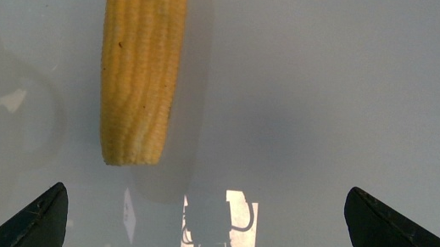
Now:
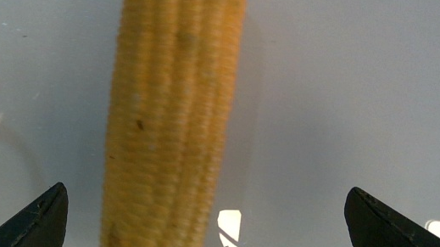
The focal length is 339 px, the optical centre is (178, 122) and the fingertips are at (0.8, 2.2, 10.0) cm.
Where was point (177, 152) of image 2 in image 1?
[143, 60]
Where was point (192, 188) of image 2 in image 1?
[155, 83]
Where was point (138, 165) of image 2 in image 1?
[120, 70]
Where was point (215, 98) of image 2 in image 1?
[168, 28]
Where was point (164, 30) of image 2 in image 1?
out of view
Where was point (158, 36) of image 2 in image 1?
out of view
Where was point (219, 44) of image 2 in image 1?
out of view
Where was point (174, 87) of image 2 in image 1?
[140, 20]
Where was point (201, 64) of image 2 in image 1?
[156, 5]
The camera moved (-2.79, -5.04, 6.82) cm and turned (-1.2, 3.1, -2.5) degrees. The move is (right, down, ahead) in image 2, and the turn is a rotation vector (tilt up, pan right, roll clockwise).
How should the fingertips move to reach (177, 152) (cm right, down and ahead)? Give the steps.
In image 1: (143, 60)
Lens distortion: small
Corrected for the turn = (143, 60) rotated by (1.2, -3.1, 2.5) degrees = (127, 50)
Disparity in y = 50 - 152 = -102 px
Pixels from centre = 50 - 122 = -72 px
Depth = (focal length * move down - pixels from centre * move ahead) / disparity = (339 * (-5.04) - (-72) * 6.82) / (-102) = (-1708.56 - (-491.04)) / (-102) = -1217.52 / (-102) = 11.9 cm
Right of the camera = (x - centre x) * depth / focal length = (177 - 178) * 11.9 / 339 = 0.0 cm
Down from the camera = (y - centre y) * depth / focal length = (152 - 122) * 11.9 / 339 = 1.1 cm
Offset = (right, down, depth) - fingertips = (0.0, 1.1, 11.9) - (0.8, 2.2, 10.0) = (-0.8, -1.1, 1.9) cm
Between the fingers? no
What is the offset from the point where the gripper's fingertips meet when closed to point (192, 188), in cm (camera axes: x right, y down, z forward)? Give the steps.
In image 1: (155, 83)
Lens distortion: small
Corrected for the turn = (155, 83) rotated by (1.2, -3.1, 2.5) degrees = (138, 74)
Disparity in y = 74 - 188 = -114 px
Pixels from centre = 74 - 122 = -48 px
Depth = (focal length * move down - pixels from centre * move ahead) / disparity = (339 * (-5.04) - (-48) * 6.82) / (-114) = (-1708.56 - (-327.36)) / (-114) = -1381.2 / (-114) = 12.1 cm
Right of the camera = (x - centre x) * depth / focal length = (192 - 178) * 12.1 / 339 = 0.5 cm
Down from the camera = (y - centre y) * depth / focal length = (188 - 122) * 12.1 / 339 = 2.4 cm
Offset = (right, down, depth) - fingertips = (0.5, 2.4, 12.1) - (0.8, 2.2, 10.0) = (-0.3, 0.2, 2.1) cm
Between the fingers? no
